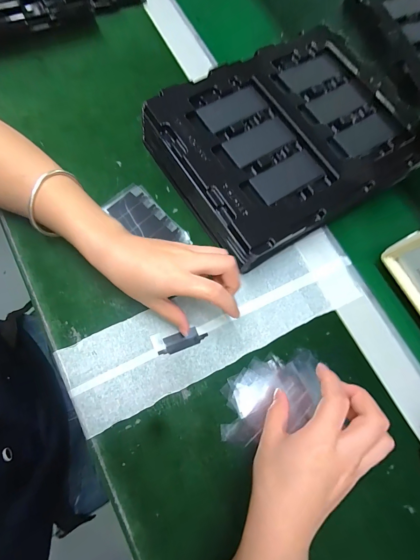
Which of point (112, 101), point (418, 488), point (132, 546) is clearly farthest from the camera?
point (112, 101)

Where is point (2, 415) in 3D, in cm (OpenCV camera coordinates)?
(-19.2, 12.6, 21.8)

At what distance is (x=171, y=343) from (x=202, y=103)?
277 mm

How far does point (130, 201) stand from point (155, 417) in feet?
0.820

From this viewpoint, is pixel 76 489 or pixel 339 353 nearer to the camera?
pixel 339 353

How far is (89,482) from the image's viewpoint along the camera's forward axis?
0.382 metres

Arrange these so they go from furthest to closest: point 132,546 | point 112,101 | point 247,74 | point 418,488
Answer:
point 112,101, point 247,74, point 418,488, point 132,546

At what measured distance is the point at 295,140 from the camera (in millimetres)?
337

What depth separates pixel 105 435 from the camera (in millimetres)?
245

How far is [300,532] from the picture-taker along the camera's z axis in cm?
19.5

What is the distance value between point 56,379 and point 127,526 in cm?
24.1

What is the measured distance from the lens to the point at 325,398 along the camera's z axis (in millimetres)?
225

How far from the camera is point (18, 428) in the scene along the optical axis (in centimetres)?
23.4

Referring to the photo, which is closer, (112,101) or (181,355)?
(181,355)

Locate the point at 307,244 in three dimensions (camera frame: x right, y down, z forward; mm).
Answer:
(111, -39, 351)

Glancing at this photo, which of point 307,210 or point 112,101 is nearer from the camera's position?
point 307,210

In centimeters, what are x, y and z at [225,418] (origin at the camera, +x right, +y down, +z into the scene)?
(1.4, 14.2, 27.3)

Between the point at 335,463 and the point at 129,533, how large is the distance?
190 mm

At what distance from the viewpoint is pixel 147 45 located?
45.4 cm

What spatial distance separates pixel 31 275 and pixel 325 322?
1.091 feet

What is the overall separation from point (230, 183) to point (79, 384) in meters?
0.259

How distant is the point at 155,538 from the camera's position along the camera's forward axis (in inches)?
8.83

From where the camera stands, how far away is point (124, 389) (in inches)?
10.35
